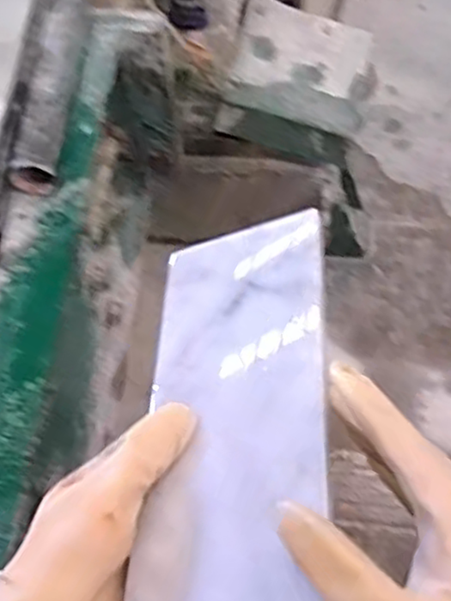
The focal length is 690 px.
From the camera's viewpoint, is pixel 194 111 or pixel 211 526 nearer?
pixel 211 526

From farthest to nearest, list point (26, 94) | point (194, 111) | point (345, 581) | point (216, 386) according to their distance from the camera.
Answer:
point (194, 111) > point (26, 94) > point (216, 386) > point (345, 581)

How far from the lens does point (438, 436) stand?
4.007 feet

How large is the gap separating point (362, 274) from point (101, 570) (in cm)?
114.9

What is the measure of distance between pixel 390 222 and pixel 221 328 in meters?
1.122

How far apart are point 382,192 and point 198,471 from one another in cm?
120.5

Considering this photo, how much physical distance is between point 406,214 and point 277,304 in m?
1.153

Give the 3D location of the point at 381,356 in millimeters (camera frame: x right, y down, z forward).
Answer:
(300, 110, 1305)

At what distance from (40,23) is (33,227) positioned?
0.698ft

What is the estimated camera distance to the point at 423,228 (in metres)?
1.457

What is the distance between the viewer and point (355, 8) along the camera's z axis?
1791 mm

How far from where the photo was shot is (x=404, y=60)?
5.495 ft

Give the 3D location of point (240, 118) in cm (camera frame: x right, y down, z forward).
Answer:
(2.6, -28.5, 113.4)

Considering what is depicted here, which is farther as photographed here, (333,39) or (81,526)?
(333,39)

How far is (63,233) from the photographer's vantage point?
1.885 ft

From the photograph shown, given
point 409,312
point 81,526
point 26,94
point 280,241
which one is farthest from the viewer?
point 409,312

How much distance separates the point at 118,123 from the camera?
2.643 feet

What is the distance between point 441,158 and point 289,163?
515 millimetres

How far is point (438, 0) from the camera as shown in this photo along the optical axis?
1.789 metres

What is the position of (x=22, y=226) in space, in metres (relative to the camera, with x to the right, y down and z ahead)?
(-0.170, -0.060, 0.597)

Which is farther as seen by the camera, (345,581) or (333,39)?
(333,39)

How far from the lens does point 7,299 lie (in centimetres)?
55.9

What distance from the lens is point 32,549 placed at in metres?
0.310
